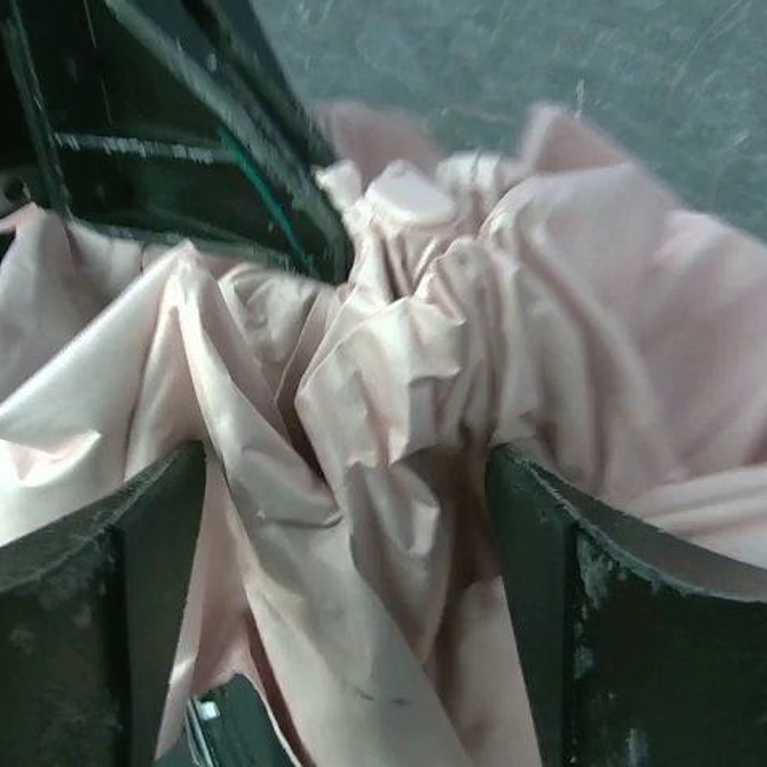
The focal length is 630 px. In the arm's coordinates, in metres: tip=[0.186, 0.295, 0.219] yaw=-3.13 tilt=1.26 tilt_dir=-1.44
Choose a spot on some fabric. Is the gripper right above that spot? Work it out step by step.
Fabric: at (536, 300)
Going straight down, the gripper lands at: (344, 458)
Gap right in the image ≈ 0.048 m
Gap up in the image ≈ 0.024 m
Image right, in the arm's axes = (cos(yaw), sin(yaw)) = (cos(-3.13), sin(-3.13)) = (-1.000, -0.012)
Image up, in the arm's axes = (-sin(yaw), cos(yaw)) = (0.012, -1.000)
Move = gap right · image right + gap up · image up = 0.048 · (-1.000, -0.012) + 0.024 · (0.012, -1.000) = (-0.048, -0.025) m
Goal = tip + move = (0.186, 0.295) + (-0.048, -0.025) = (0.138, 0.270) m
Distance to move = √((-0.048)² + (-0.025)²) = 0.054 m
Lined up (within 0.02 m)? 0.054 ≥ 0.02, so no
